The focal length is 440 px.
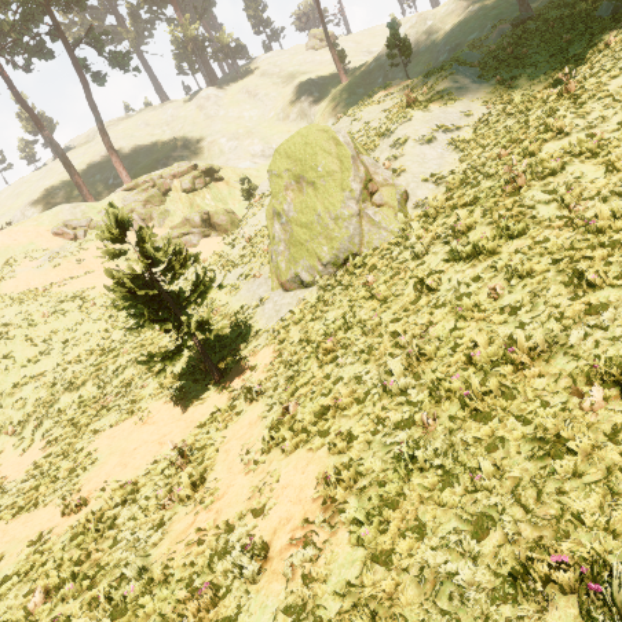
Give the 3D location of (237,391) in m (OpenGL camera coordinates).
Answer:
(-2.06, -2.26, -12.95)

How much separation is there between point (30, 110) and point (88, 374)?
122 feet

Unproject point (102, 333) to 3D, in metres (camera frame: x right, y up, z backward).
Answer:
(-9.56, -0.97, -21.18)

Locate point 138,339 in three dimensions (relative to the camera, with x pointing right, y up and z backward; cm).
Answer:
(-754, -117, -2009)

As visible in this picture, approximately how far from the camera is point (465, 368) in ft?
24.4

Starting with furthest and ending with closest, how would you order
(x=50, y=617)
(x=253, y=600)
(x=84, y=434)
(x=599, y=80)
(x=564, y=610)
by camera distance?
(x=84, y=434) > (x=599, y=80) > (x=50, y=617) > (x=253, y=600) > (x=564, y=610)

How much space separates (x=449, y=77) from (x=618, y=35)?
7198mm

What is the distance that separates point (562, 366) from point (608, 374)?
75 cm

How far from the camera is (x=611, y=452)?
461 centimetres

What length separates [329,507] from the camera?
6.79 meters

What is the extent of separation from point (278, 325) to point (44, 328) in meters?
13.5

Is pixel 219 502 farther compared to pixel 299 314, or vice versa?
pixel 299 314

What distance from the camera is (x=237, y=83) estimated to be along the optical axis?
65878 millimetres

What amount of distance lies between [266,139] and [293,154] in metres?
36.5

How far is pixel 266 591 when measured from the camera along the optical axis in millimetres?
6203

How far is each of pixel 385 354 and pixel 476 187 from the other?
5.93m

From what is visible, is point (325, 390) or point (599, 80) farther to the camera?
point (599, 80)

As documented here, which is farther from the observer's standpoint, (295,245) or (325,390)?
(295,245)

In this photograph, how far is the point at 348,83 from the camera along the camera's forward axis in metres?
45.1

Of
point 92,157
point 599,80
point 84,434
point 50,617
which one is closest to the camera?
point 50,617

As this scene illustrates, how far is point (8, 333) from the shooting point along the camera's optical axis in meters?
21.4

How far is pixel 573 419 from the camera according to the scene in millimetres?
5236

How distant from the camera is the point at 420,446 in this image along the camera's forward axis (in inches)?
255
